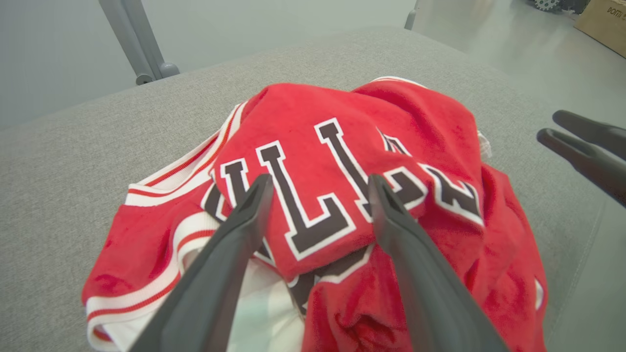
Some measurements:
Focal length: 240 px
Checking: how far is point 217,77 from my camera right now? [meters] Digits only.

0.295

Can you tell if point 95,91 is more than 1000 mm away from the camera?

No

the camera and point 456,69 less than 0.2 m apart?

No

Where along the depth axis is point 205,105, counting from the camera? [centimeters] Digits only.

25.5

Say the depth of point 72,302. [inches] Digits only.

5.3

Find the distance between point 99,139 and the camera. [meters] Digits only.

0.211

